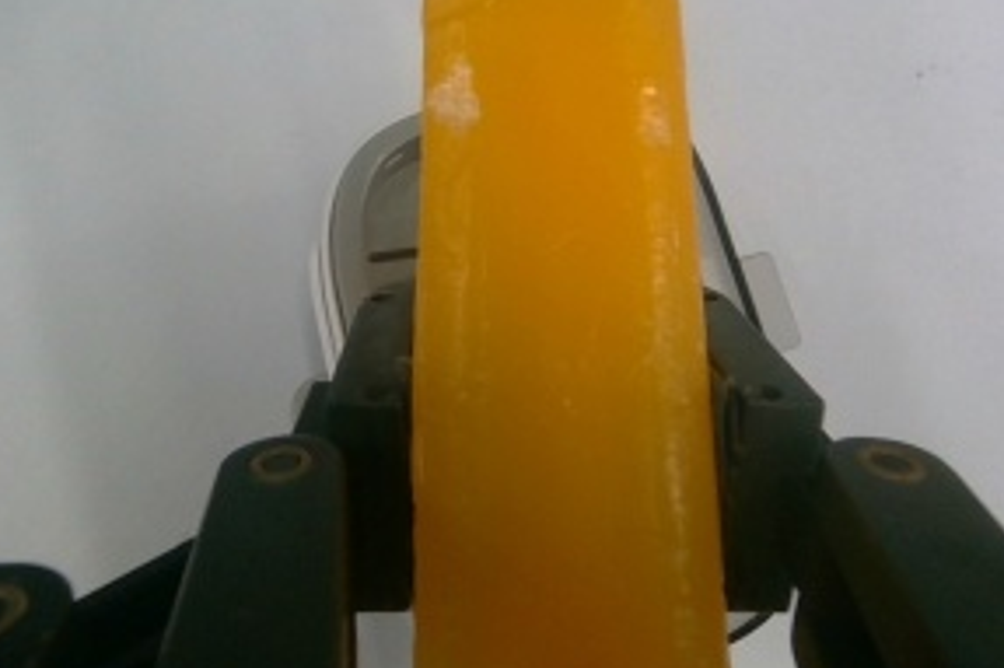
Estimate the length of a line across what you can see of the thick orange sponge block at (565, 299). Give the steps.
Actual span ~ 2.9 cm
Edge pixels: (418, 299), (701, 299)
Span in pixels = 701 - 418 = 283 px
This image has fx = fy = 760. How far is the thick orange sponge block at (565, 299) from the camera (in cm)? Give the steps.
Depth = focal length * actual span / span in pixels = 760 * 2.9 / 283 = 7.8 cm
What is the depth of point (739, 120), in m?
0.225
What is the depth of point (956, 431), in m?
0.205
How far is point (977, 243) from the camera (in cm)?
21.8
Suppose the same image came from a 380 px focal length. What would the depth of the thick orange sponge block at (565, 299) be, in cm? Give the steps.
Depth = focal length * actual span / span in pixels = 380 * 2.9 / 283 = 3.9 cm
